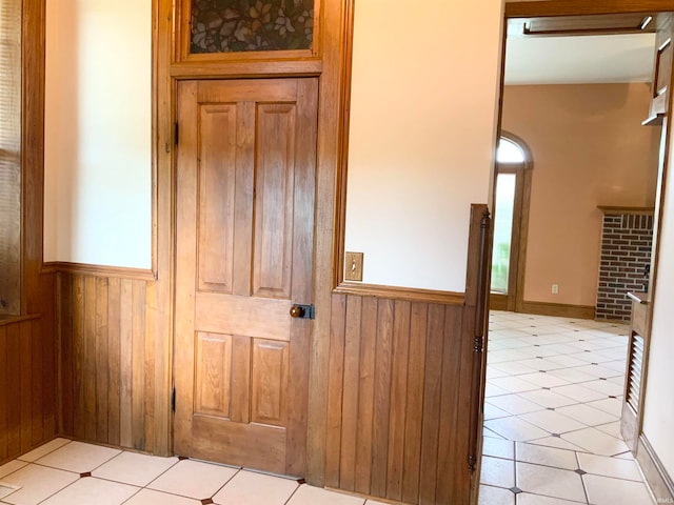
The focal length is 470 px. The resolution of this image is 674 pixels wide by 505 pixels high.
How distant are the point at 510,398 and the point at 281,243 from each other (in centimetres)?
238

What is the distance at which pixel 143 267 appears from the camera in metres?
2.56

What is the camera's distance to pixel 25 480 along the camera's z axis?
2.29m

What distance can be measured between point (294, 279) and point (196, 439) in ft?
3.46

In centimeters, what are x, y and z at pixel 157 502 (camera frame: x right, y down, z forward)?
(-82, 114, 216)

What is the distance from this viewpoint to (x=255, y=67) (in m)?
2.28

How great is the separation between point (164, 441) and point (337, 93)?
2.04m

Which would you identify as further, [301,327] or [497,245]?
[497,245]

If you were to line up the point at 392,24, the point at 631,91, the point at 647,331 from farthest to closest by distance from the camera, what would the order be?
the point at 631,91
the point at 647,331
the point at 392,24

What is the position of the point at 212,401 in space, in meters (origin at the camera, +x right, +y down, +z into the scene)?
(-0.66, 0.79, 2.51)

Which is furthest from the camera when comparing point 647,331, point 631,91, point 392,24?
point 631,91

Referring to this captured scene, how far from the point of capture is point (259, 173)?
7.72ft

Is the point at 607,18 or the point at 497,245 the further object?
the point at 497,245

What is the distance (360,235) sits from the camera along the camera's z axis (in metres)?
2.22

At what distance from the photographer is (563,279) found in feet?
21.5

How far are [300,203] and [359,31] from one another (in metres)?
0.83

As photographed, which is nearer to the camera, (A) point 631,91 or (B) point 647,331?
(B) point 647,331

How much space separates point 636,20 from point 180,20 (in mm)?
2284

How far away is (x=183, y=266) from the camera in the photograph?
2.50 metres

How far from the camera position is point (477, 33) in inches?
79.0

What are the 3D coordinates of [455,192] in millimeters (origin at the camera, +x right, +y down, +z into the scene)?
(521, -266, 2082)

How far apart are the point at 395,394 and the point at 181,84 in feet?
6.12

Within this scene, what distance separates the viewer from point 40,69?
2.49 m
